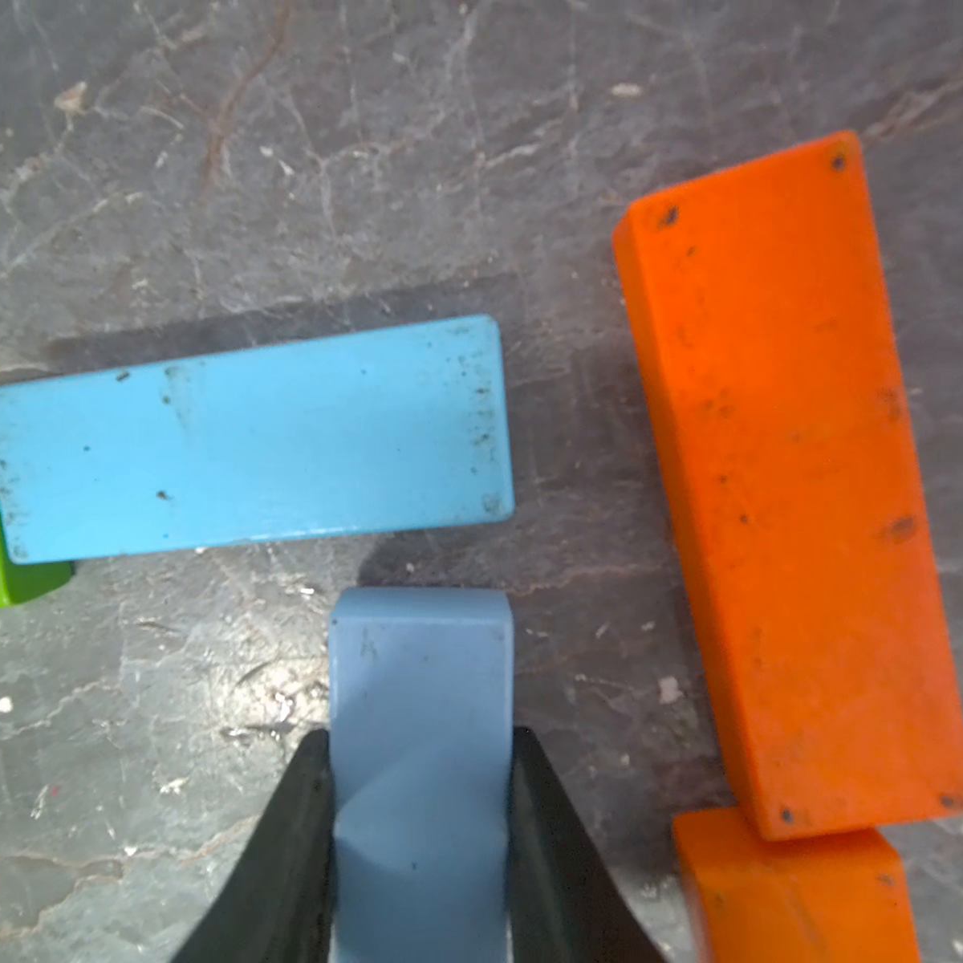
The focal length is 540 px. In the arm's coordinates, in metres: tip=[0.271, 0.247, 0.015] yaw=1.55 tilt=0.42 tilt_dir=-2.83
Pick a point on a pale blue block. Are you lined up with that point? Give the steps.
Pale blue block: at (420, 659)
Going straight down, the gripper lands at: (428, 773)
Gap right in the image ~ 0.000 m
Gap up in the image ~ 0.024 m
Image right, in the arm's axes = (cos(yaw), sin(yaw)) = (cos(1.55), sin(1.55)) = (0.021, 1.000)
Image up, in the arm's axes = (-sin(yaw), cos(yaw)) = (-1.000, 0.021)
Move = gap right * image right + gap up * image up = 0.000 * (0.021, 1.000) + 0.024 * (-1.000, 0.021) = (-0.024, 0.001) m
Goal = tip + move = (0.271, 0.247) + (-0.024, 0.001) = (0.247, 0.248) m
Length of the move = sqrt((-0.024)**2 + 0.001**2) = 0.024 m
Lined up (within 0.02 m)? 0.024 >= 0.02, so no
